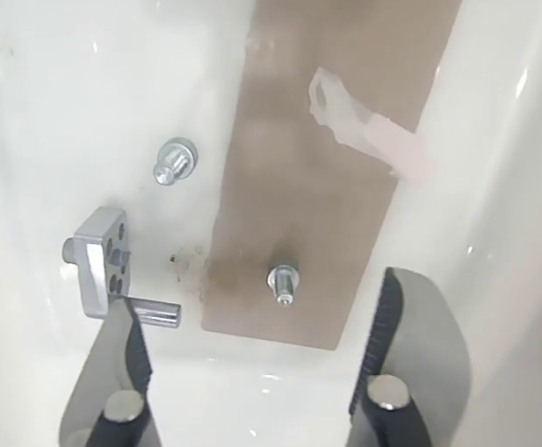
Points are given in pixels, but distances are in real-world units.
What's the as-the-crow-flies distance from the spot at <63, 180> to the spot at <246, 31>?
7.9 cm
How far is the spot at <531, 215> located from the spot at <166, 23>?
14.0 cm
The spot at <531, 215> is how far from the camera?
16.0 cm
Give the depth of the spot at <166, 23> relative to the camera.
13.2 cm
What's the range from the camera to the spot at <539, 3>?
13.2 cm
What's the camera's distance to the spot at <246, 31>?
13.4 cm
How far is the spot at <109, 148> from me, looking through this camera?
14.7 cm
